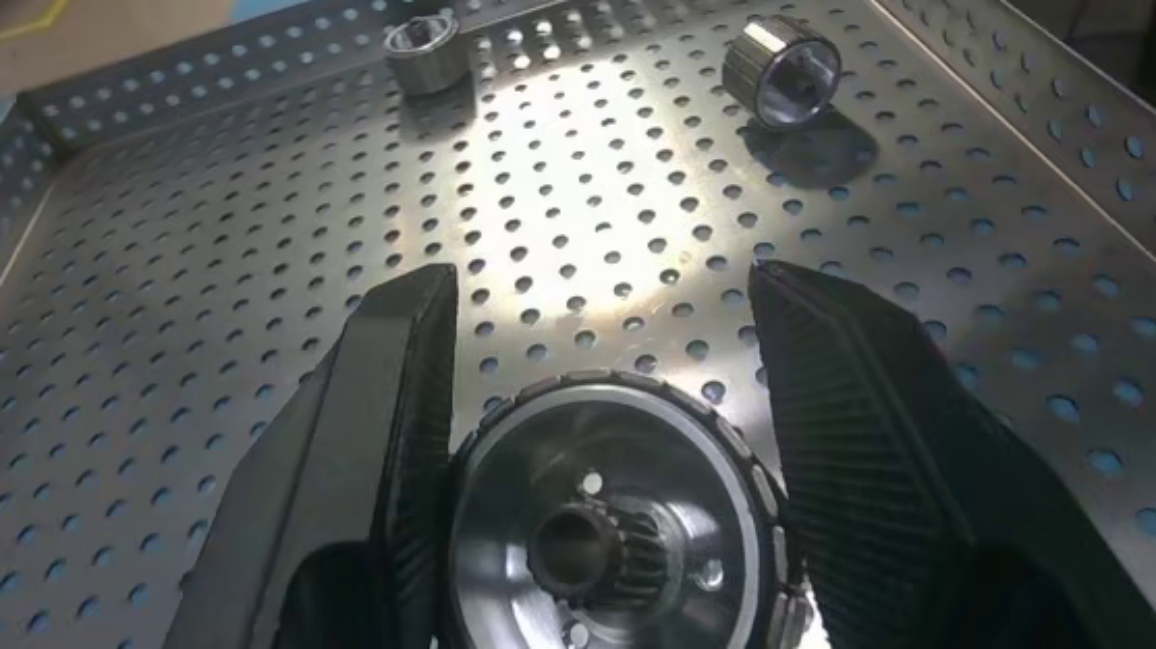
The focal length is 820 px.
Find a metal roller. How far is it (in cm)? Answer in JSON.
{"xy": [785, 71], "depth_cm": 27.5}
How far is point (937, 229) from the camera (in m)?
0.228
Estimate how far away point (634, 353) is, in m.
0.229
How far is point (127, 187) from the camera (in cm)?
38.7
